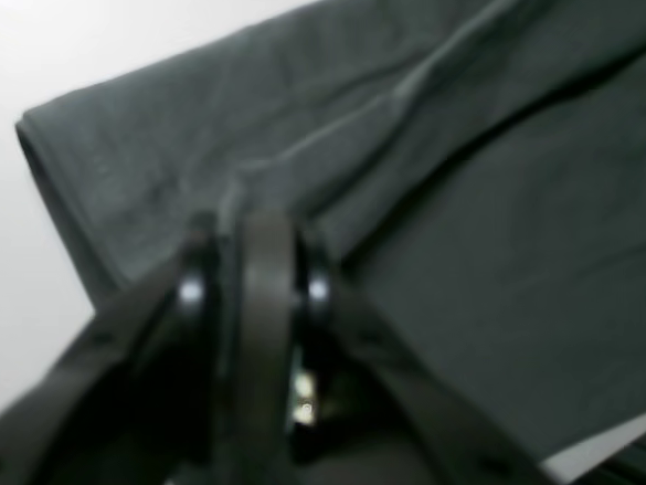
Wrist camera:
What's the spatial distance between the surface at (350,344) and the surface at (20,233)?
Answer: 5.1 inches
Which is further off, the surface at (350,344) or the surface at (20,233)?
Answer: the surface at (20,233)
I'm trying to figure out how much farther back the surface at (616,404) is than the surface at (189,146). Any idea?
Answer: 2.9 inches
